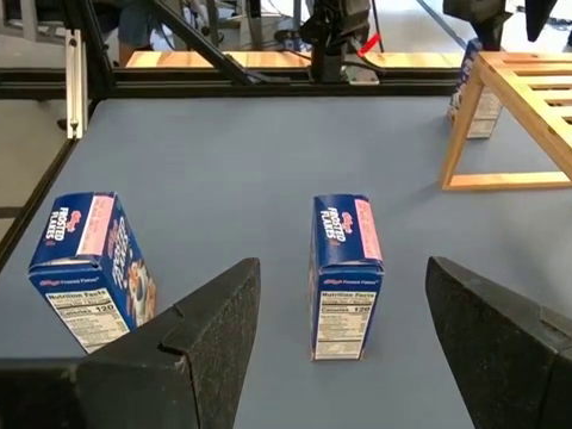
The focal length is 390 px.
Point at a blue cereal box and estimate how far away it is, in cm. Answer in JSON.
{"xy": [92, 280], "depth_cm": 24.2}
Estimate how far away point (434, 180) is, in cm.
50.2
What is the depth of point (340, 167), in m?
0.512
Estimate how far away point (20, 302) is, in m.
0.349
